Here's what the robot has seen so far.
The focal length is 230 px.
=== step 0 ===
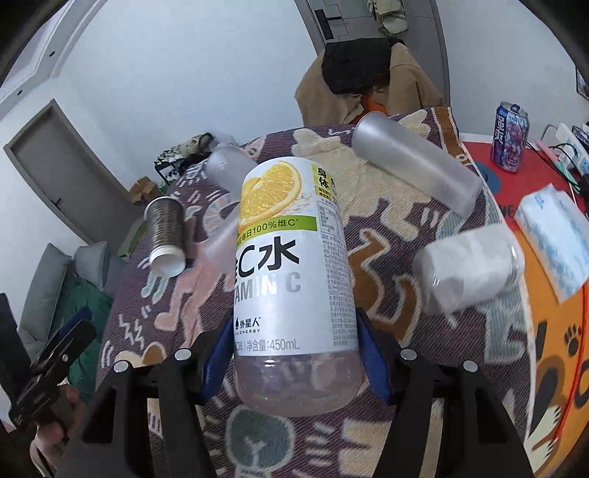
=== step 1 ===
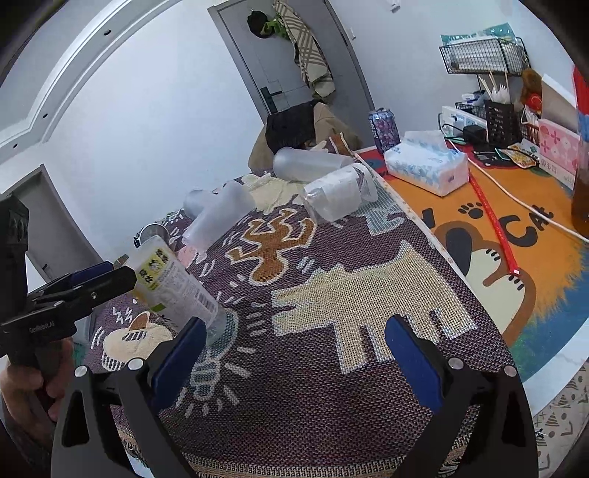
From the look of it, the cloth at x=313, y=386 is 0.167 m from the camera.
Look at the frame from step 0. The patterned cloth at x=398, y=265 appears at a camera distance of 0.232 m.
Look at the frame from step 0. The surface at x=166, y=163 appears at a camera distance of 1.739 m.
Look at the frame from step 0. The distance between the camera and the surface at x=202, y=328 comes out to 0.270 m.
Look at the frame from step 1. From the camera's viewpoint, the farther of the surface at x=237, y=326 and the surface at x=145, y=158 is the surface at x=145, y=158.
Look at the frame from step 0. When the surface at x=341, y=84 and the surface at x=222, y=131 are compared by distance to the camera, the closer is the surface at x=341, y=84.
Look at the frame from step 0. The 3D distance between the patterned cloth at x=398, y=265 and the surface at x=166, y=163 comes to 2.153 m.
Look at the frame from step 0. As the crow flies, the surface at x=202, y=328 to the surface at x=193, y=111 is 1.905 m.
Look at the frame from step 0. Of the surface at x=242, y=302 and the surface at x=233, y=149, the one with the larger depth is the surface at x=233, y=149.
